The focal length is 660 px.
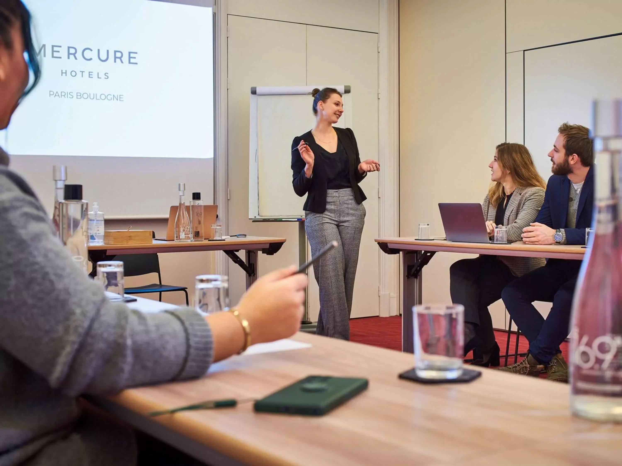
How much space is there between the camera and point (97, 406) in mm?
836

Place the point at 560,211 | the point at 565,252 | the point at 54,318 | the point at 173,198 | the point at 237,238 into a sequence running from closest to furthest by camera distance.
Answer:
the point at 54,318, the point at 565,252, the point at 560,211, the point at 237,238, the point at 173,198

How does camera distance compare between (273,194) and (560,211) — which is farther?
(273,194)

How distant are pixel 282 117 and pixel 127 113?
1.17m

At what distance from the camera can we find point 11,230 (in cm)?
69

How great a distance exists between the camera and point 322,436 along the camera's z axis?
60 cm

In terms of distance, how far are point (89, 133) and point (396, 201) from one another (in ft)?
8.81

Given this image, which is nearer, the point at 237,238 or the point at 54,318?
the point at 54,318

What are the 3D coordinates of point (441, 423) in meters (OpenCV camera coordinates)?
(0.13, 0.18, 0.63)

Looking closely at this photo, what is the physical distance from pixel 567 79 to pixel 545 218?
1.75m

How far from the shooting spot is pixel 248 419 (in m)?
0.65

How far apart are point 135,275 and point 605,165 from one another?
3.99 meters

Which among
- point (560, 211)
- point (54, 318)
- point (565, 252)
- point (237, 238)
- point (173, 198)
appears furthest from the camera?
point (173, 198)

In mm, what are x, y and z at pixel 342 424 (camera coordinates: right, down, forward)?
(31, 184, 630)

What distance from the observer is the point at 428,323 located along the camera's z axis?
2.67 feet

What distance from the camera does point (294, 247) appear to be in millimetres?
5438

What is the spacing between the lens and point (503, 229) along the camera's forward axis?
3.12 metres

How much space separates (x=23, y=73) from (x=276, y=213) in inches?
165

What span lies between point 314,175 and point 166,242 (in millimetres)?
964

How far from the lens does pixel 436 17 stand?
558cm

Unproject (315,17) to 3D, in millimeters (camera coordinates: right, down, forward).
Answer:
(39, -1792, 5469)

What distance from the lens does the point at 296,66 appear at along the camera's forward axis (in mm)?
5387

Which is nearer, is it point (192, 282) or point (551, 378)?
point (551, 378)
